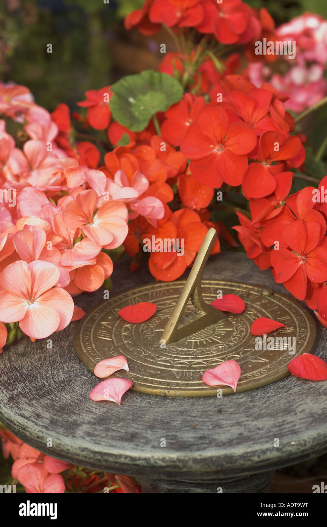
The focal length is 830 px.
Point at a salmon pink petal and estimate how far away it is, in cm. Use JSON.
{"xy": [111, 390], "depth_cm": 55.0}
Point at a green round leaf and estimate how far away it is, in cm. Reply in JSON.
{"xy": [143, 98], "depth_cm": 75.8}
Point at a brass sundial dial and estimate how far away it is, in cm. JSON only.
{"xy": [194, 334], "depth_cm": 61.1}
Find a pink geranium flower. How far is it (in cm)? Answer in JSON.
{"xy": [127, 193], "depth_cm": 60.8}
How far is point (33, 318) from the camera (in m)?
0.562
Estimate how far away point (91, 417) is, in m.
0.535
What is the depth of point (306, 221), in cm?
58.5
